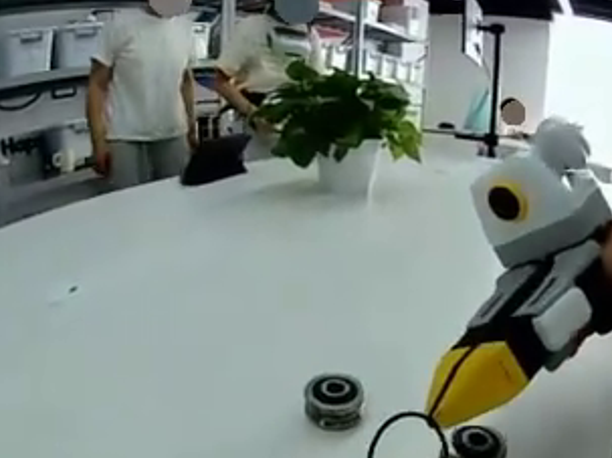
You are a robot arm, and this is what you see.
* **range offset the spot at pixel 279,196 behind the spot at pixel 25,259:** 30.2 centimeters
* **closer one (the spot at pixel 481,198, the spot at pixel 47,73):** The spot at pixel 481,198
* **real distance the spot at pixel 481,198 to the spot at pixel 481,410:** 13.2 centimeters
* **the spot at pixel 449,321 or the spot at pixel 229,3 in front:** The spot at pixel 449,321
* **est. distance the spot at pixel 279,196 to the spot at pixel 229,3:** 201.7 centimeters
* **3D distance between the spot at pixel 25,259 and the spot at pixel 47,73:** 151.1 centimeters
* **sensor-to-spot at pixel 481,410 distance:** 17.1 centimeters
